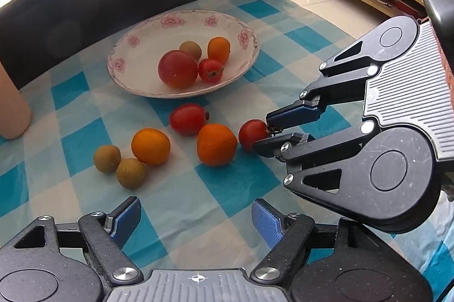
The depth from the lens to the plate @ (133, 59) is 295 mm.
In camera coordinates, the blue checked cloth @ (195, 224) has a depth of 189 mm.
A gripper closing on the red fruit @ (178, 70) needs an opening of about 42 mm.
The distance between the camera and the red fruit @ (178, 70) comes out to 238 mm.
